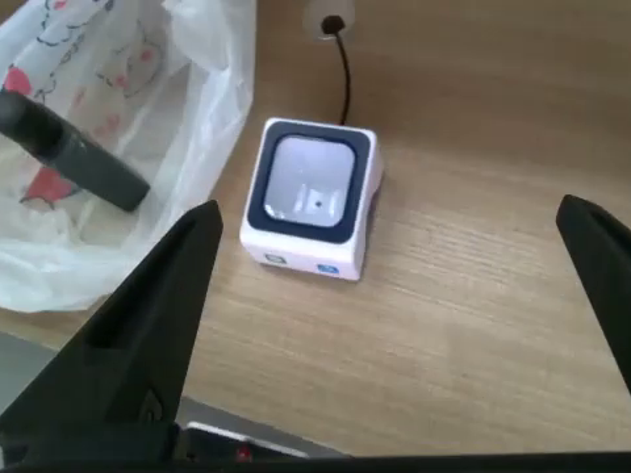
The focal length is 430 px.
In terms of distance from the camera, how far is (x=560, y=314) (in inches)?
13.00

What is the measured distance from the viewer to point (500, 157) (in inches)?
14.95

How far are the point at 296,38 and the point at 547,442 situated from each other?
0.439m

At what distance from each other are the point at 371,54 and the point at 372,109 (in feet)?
0.216

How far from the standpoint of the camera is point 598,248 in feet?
0.300

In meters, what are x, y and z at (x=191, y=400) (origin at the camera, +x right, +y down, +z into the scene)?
(-0.101, 0.135, 0.366)

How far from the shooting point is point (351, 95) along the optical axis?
16.75 inches

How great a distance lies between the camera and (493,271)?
35.0 cm

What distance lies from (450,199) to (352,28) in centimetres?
21.6

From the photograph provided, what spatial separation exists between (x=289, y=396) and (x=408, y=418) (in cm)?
9.5

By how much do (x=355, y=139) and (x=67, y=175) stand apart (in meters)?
0.228

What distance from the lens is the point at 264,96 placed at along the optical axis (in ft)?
1.452

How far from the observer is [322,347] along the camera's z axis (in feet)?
1.175

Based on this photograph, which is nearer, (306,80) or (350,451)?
(350,451)

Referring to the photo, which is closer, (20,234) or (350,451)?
(350,451)

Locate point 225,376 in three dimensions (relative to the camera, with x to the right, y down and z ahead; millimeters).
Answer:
(-73, 116, 366)

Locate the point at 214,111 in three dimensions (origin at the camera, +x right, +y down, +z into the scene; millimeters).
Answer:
(-83, -106, 373)

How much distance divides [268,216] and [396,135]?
152mm

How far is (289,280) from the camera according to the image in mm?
380

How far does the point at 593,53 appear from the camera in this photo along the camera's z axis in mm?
394
